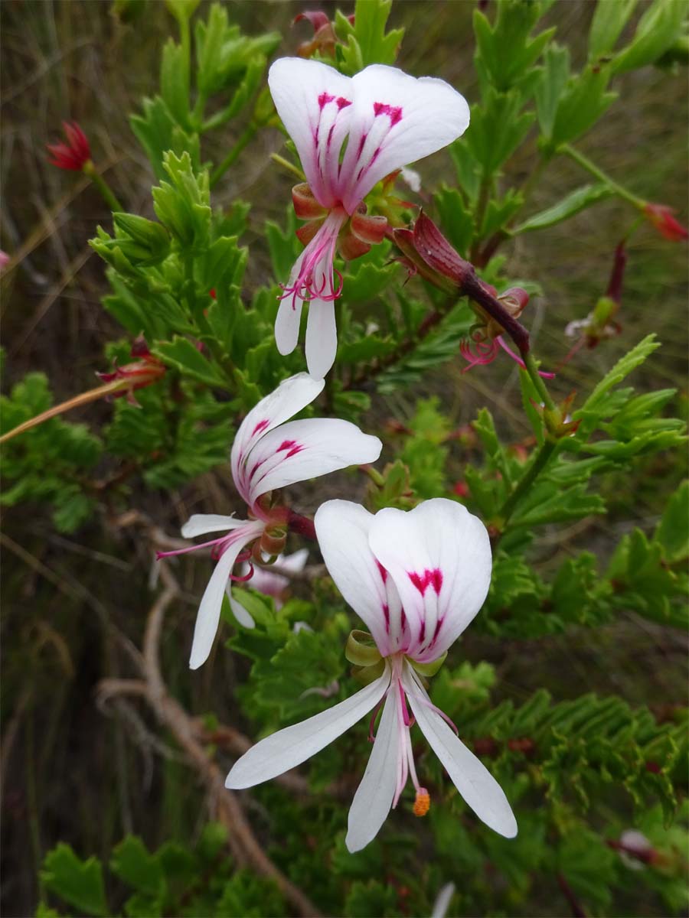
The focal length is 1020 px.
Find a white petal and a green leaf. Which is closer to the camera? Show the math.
White petal: at (302, 739), depth ≈ 11.3 cm
Green leaf: at (565, 207), depth ≈ 15.5 cm
Compare the depths: 11.3 < 15.5
Closer: white petal
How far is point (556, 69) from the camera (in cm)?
15.9
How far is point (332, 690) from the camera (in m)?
0.152
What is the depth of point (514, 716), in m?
0.160
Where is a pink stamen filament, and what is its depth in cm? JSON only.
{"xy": [190, 548], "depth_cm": 13.3}
